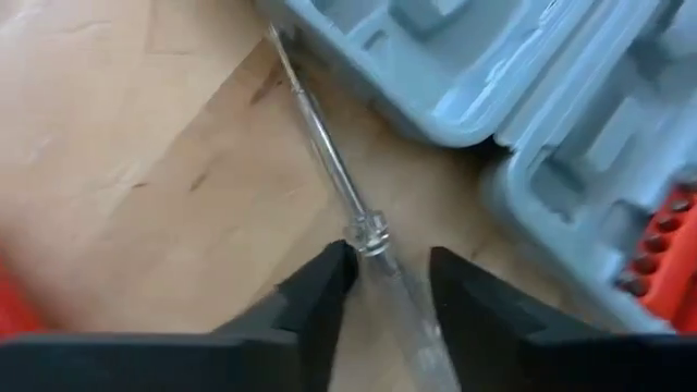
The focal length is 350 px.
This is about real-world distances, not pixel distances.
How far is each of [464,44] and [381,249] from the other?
5.8cm

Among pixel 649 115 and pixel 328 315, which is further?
pixel 649 115

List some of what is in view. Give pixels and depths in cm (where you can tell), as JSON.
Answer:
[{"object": "clear-handled screwdriver", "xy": [326, 163]}, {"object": "case", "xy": [522, 75], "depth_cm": 9.1}]

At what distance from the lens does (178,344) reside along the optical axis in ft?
0.12

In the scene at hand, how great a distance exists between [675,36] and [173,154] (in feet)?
0.47

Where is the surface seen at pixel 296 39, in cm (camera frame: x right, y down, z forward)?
(-1.3, -3.9, 8.5)

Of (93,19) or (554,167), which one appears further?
(554,167)

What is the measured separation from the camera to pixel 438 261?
94 millimetres

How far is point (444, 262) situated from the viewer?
9.2 cm

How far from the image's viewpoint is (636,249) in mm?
108

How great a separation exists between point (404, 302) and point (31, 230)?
3.54 inches

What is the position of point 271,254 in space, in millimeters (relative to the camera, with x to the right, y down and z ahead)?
(-19, 13, 86)

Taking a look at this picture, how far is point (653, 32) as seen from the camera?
0.10 m

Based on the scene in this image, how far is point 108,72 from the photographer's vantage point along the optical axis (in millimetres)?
80

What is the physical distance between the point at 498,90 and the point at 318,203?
5.6cm

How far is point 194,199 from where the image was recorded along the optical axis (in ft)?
0.27

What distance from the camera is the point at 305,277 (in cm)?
8.1
